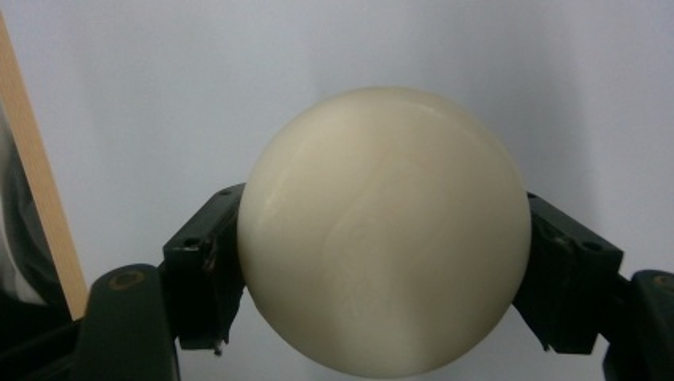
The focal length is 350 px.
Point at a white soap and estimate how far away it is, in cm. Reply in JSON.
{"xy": [385, 226], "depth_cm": 6.2}
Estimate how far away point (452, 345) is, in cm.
6.6
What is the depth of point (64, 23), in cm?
17.8
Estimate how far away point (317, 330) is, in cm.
6.6
